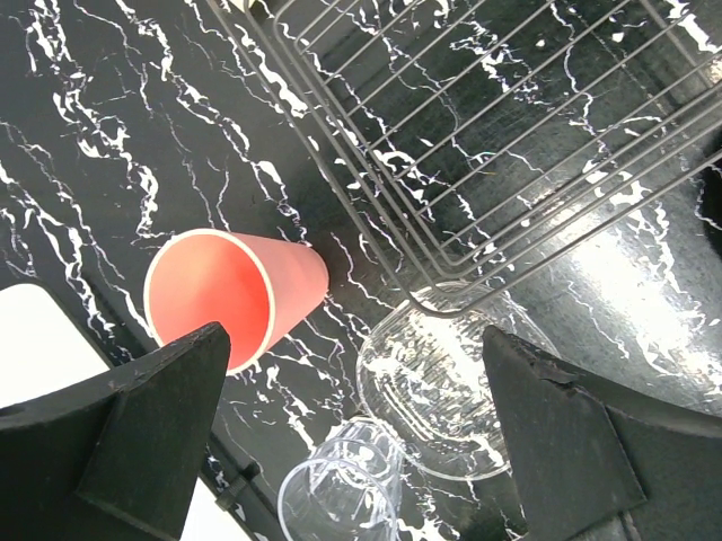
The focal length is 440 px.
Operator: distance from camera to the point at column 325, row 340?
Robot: 37.5 cm.
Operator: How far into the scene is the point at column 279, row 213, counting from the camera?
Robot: 37.4 cm.
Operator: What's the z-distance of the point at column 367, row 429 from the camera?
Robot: 37.0 cm.
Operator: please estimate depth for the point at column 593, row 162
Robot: 30.6 cm.
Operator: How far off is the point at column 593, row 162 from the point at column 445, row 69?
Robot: 12.7 cm.
